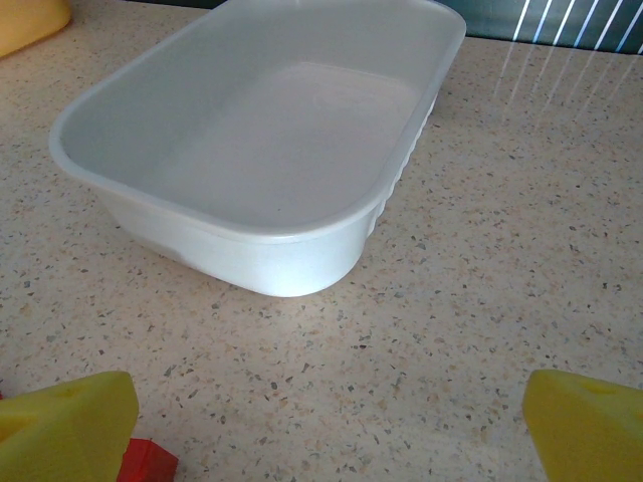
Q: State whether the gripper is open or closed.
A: The gripper is open.
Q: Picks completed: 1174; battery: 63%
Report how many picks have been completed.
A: 1174 picks
Q: How much more depth does the surface at (x=103, y=322) have than the red brick at (x=146, y=465) (centimeters)?
A: 6.2cm.
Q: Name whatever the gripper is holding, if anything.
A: Nothing
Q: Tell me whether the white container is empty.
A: Yes, the white container is empty.
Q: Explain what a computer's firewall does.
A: A firewall filters network traffic to block unwanted connections.
